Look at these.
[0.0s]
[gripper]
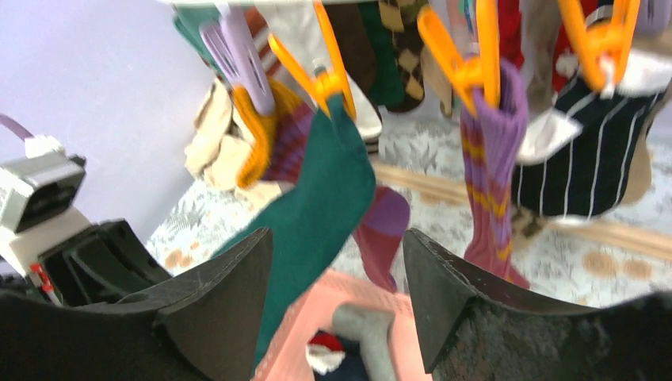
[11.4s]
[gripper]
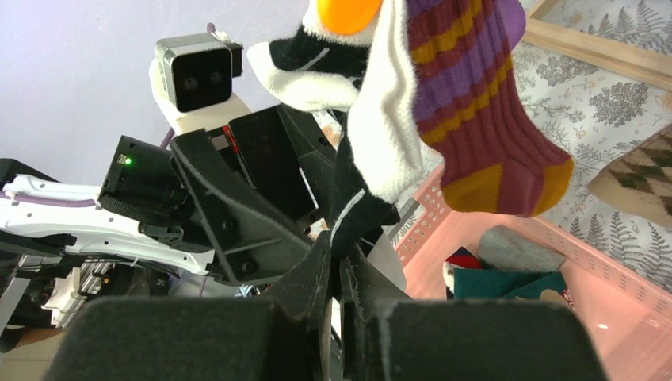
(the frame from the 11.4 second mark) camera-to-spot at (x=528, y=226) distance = 40.5 centimeters
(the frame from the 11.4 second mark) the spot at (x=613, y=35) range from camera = 45.4 centimeters
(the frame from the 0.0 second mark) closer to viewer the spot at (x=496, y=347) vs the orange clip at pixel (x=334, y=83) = the spot at (x=496, y=347)
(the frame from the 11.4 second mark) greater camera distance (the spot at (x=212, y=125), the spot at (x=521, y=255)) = the spot at (x=521, y=255)
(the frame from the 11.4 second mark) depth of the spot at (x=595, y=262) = 32.8 centimeters
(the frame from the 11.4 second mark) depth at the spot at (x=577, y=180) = 41.7 centimeters
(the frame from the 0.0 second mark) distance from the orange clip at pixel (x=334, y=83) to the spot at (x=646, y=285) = 49.9 centimeters
